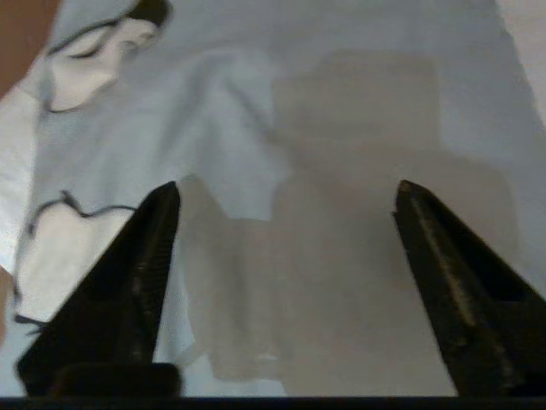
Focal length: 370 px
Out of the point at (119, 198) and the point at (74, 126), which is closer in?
The point at (119, 198).

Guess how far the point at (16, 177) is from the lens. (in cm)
Roughly 37.0 centimeters.

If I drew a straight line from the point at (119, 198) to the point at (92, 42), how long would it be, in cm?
Roughly 10.9 centimeters.

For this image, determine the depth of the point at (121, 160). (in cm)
Roughly 16.0 centimeters.

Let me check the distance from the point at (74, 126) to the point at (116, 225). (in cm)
Roughly 7.3 centimeters.

